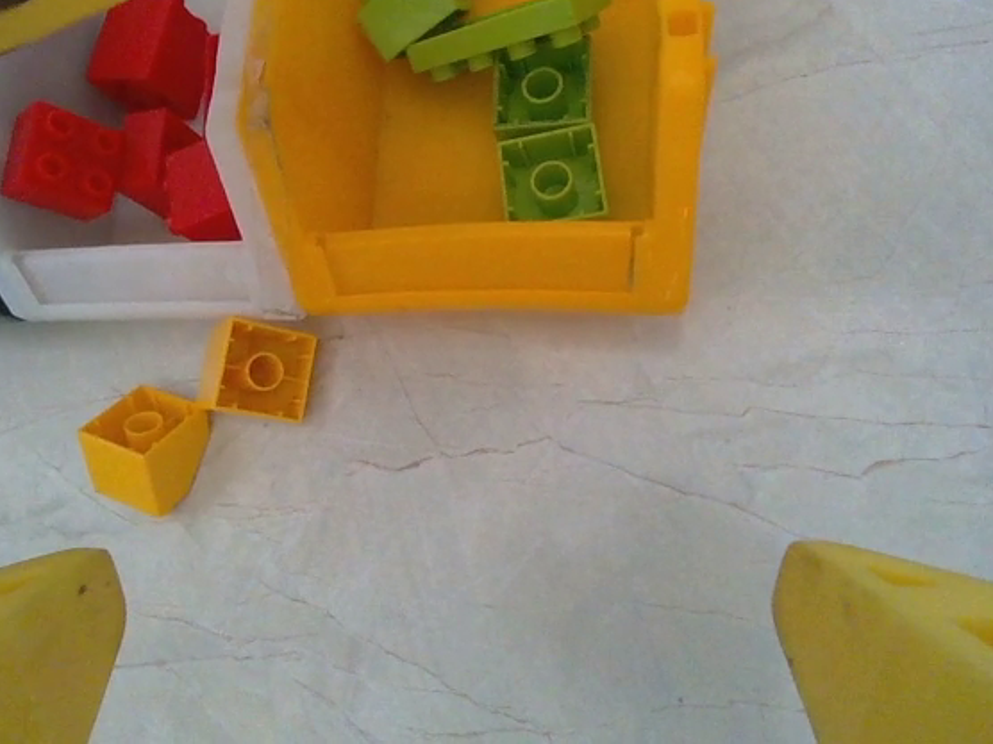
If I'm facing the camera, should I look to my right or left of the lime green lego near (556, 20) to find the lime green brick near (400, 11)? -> right
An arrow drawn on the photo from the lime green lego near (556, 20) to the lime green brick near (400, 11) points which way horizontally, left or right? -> left
